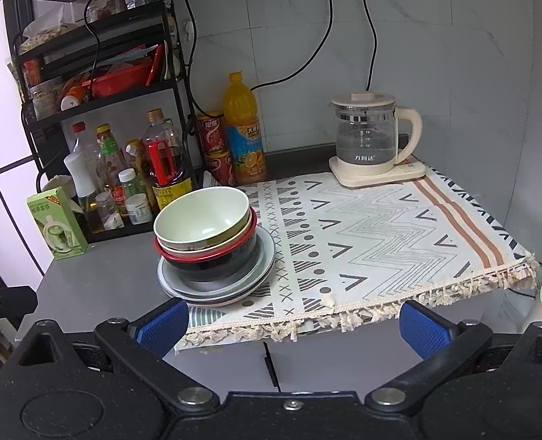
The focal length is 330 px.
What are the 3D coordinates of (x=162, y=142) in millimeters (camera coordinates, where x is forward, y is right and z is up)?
(632, -222, 158)

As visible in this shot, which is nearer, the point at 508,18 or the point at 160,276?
the point at 160,276

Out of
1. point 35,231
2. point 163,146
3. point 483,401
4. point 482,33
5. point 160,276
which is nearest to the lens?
point 483,401

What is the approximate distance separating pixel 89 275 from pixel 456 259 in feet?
2.318

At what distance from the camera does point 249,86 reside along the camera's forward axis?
768 mm

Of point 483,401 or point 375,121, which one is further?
point 375,121

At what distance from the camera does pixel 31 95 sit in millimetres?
574

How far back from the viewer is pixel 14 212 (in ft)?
2.808

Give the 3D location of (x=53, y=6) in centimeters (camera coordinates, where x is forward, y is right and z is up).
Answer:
(51.8, -52.3, 49.8)

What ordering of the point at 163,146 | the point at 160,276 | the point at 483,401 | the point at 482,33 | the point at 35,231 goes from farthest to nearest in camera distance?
1. the point at 35,231
2. the point at 482,33
3. the point at 163,146
4. the point at 160,276
5. the point at 483,401

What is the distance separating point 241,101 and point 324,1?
33.4 centimetres

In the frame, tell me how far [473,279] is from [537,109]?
2.801 feet

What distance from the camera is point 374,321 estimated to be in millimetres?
455

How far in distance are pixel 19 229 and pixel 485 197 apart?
1703 millimetres

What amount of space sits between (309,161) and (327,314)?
50.0 centimetres

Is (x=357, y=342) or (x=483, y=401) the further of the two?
(x=357, y=342)

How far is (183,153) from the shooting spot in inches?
25.94

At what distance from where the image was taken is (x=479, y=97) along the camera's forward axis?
0.835 metres

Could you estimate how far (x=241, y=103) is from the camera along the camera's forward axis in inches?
27.91

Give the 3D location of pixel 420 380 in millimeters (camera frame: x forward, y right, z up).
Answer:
(59, 31, -35)

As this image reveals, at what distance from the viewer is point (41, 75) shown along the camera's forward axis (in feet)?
2.080

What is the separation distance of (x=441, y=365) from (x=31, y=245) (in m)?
1.244

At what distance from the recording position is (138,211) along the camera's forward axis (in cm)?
69.6
